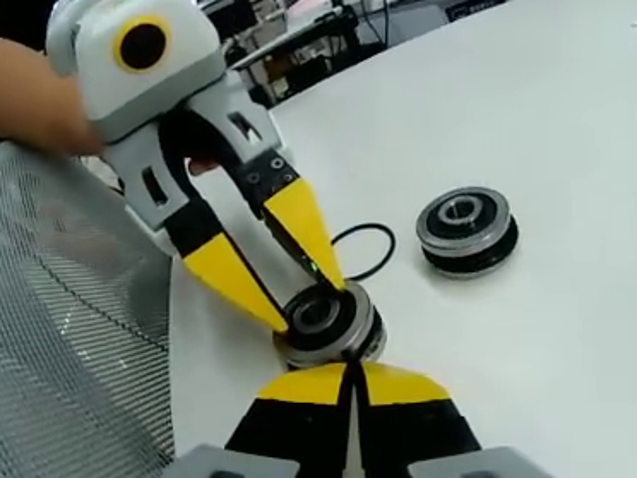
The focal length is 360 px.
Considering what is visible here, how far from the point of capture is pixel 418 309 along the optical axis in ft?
0.475

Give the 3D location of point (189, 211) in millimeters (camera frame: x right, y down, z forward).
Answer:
(-56, -11, 151)

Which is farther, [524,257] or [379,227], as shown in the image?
[379,227]

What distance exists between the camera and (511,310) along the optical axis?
12.0 centimetres

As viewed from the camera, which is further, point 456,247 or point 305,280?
point 305,280

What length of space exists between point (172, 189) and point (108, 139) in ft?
0.166

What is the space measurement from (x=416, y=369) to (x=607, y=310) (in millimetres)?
72

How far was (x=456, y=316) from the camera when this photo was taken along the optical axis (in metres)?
0.132

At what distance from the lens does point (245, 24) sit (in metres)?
2.386

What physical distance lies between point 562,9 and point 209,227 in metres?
0.680

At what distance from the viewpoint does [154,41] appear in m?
0.138

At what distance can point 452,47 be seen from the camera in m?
0.469

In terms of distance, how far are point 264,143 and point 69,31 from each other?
121mm

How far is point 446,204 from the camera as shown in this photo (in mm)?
156

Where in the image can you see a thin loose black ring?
(363, 250)

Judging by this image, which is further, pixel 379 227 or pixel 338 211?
pixel 338 211

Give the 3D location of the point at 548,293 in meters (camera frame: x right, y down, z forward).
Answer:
(0.085, 0.023, 0.116)

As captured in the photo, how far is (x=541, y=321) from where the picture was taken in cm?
11.0
